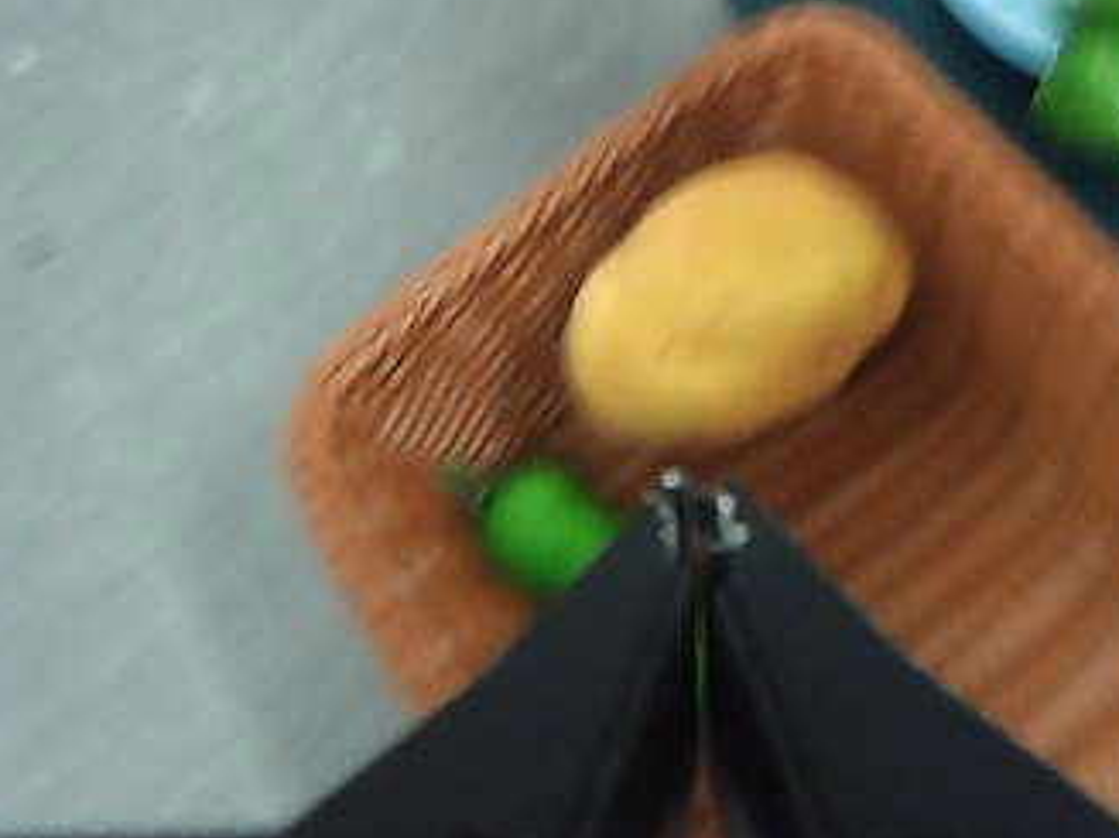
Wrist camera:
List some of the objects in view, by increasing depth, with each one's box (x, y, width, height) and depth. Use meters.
1. yellow potato: [565, 150, 349, 295], 0.387 m
2. green pepper: [441, 458, 182, 141], 0.406 m

